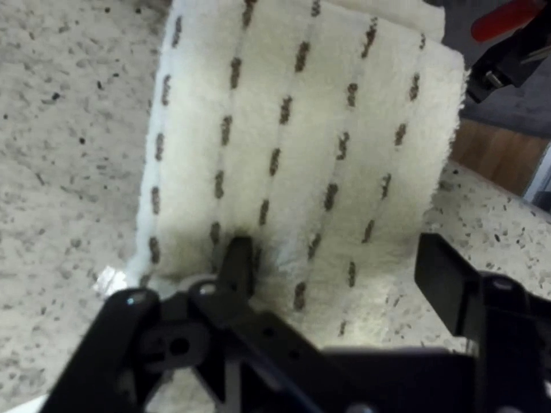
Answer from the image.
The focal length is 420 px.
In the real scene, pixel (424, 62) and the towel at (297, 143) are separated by 53mm, point to point.
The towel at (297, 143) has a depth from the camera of 147mm.
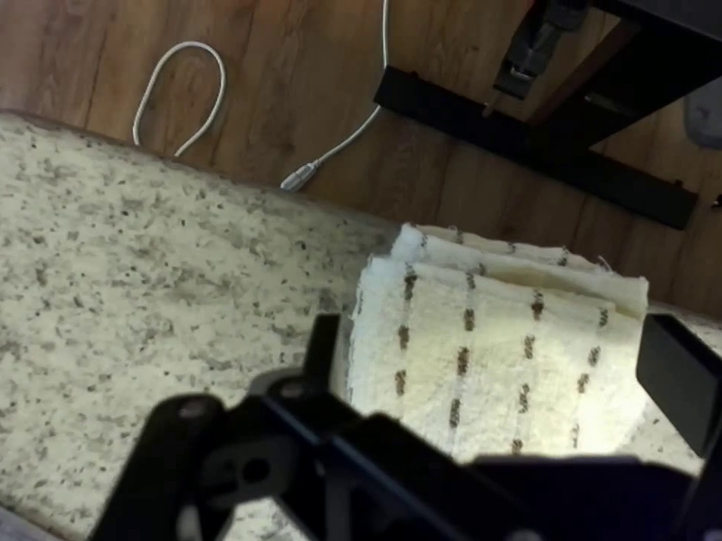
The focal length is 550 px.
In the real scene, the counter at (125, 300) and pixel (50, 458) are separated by 74mm, point to point.
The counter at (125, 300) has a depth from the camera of 232mm.
